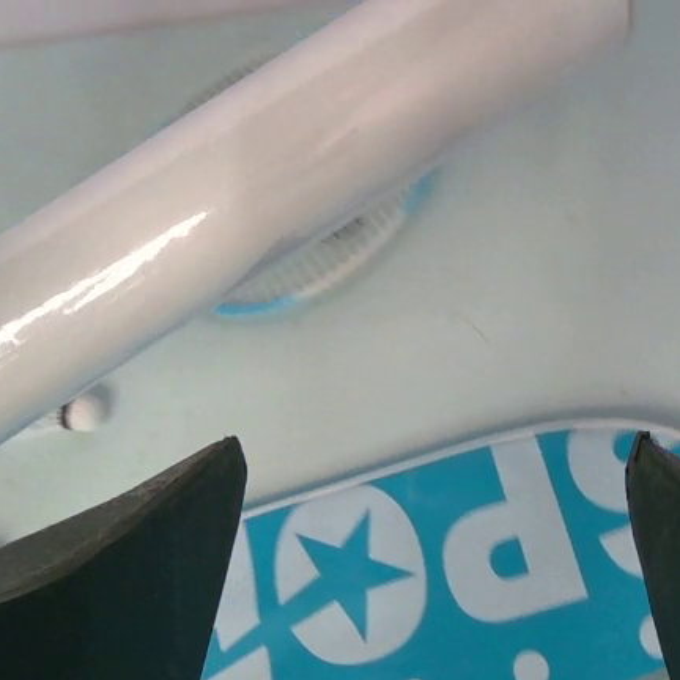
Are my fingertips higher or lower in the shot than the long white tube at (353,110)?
Lower
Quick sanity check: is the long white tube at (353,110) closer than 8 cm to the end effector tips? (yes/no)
No
